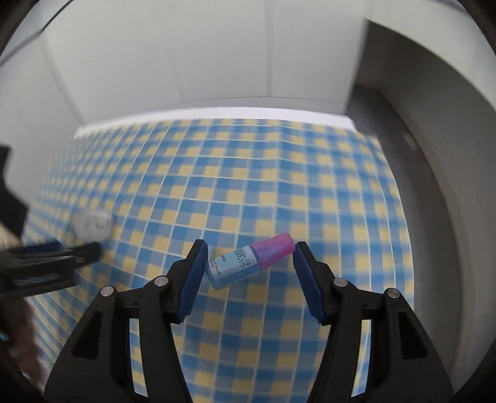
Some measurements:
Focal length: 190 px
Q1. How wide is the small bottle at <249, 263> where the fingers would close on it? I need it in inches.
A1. The estimated width of the small bottle at <249, 263> is 0.7 inches.

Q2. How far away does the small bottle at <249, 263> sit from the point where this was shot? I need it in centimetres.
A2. From the viewpoint of this photo, the small bottle at <249, 263> is 10.2 centimetres away.

